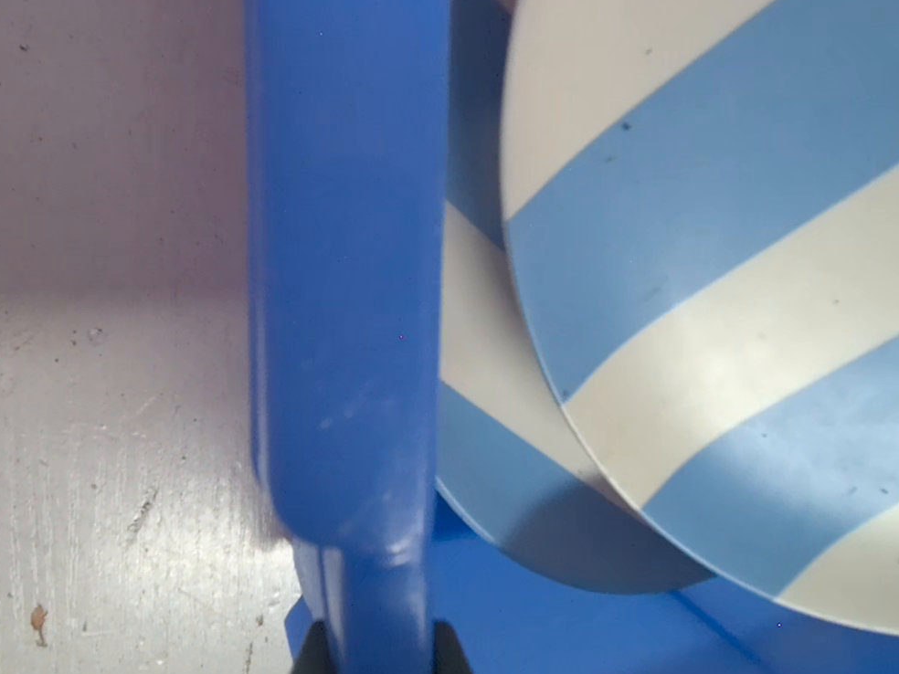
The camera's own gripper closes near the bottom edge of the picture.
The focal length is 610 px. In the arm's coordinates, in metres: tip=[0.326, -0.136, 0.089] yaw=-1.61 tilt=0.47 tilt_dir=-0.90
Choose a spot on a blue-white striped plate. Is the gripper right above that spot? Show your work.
Blue-white striped plate: pixel (876, 106)
Going straight down, the gripper lands at: (266, 464)
Gap right in the picture ≈ 0.085 m
Gap up in the picture ≈ 0.080 m
Picture right, in the arm's axes = (cos(yaw), sin(yaw)) = (cos(-1.61), sin(-1.61)) = (-0.039, -0.999)
Picture up, in the arm's axes = (-sin(yaw), cos(yaw)) = (0.999, -0.039)
Move = gap right * picture right + gap up * picture up = 0.085 * (-0.039, -0.999) + 0.080 * (0.999, -0.039) = (0.077, -0.088) m
Target = tip + move = (0.326, -0.136) + (0.077, -0.088) = (0.403, -0.224) m
Length of the move = sqrt(0.077^2 + (-0.088)^2) = 0.117 m
Lined up (within 0.02 m)? 0.117 >= 0.02, so no
